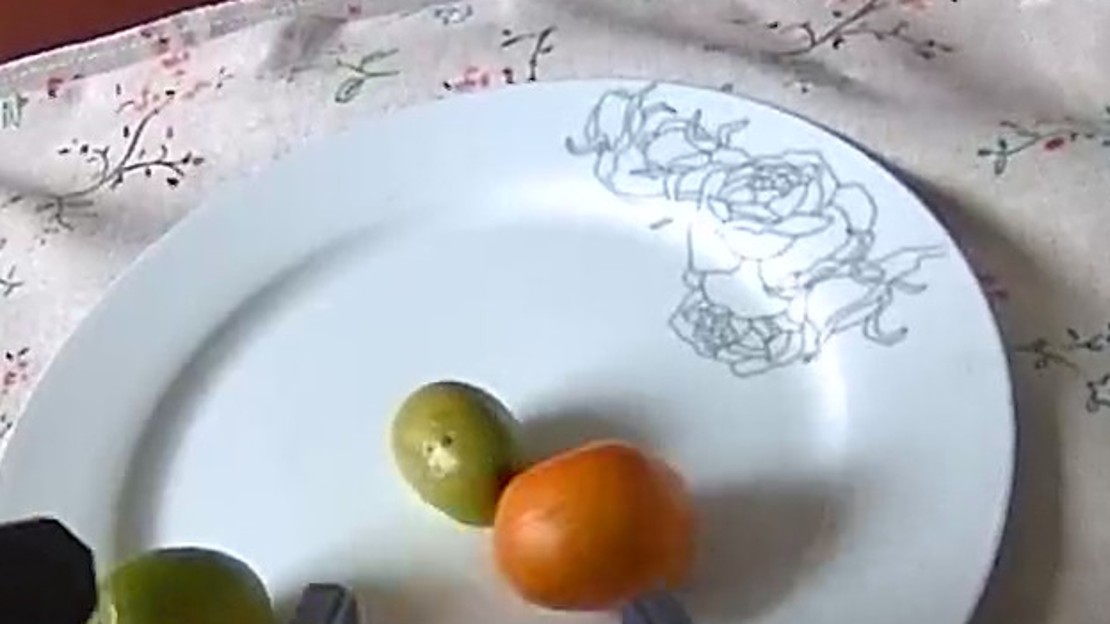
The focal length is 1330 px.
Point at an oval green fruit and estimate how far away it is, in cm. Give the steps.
Location: (456, 447)
Opposite edges: (426, 504), (480, 390)
Apparent size = sqrt((480 - 426)^2 + (504 - 390)^2) = 126 px
Real size: about 2.3 cm
Depth = focal length * real size / apparent size = 1330 * 2.3 / 126 = 24.3 cm
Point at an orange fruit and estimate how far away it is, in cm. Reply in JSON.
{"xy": [595, 523], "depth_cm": 20.2}
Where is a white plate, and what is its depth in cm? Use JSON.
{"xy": [851, 534], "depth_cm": 21.4}
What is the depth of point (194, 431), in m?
0.281
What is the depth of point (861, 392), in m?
0.233
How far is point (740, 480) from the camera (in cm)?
23.5
